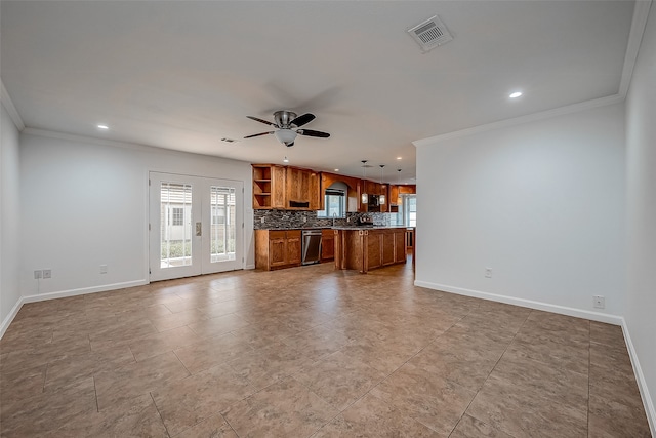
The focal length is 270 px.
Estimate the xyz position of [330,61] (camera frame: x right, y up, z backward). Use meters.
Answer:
(0.02, 1.35, -2.29)

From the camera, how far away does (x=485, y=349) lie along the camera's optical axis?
96.2 inches

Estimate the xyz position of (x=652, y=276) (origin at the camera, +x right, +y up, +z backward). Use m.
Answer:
(2.03, -0.36, -1.68)

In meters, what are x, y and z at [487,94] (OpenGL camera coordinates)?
(1.73, 1.34, -2.91)

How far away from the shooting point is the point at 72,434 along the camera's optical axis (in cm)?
150

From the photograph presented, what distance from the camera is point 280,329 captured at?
2.89 m

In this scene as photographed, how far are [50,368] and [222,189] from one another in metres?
4.21

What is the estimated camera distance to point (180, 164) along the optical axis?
534 cm

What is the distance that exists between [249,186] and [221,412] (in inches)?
208

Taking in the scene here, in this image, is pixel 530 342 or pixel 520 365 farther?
pixel 530 342

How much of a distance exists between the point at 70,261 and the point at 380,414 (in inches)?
201

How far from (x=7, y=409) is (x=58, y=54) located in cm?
260

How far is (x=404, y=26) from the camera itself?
6.15ft

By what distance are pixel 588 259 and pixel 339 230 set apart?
410 cm

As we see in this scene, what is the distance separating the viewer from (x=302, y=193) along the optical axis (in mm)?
7168

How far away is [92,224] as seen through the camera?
4406 mm

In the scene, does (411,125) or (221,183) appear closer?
(411,125)

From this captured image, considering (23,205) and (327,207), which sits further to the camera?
(327,207)

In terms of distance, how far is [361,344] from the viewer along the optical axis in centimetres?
255

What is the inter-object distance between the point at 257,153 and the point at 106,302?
3476mm

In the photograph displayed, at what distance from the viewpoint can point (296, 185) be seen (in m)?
7.02

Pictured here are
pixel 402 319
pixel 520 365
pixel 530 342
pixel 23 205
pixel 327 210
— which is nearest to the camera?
pixel 520 365

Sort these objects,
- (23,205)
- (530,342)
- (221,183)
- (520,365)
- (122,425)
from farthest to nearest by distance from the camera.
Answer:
1. (221,183)
2. (23,205)
3. (530,342)
4. (520,365)
5. (122,425)
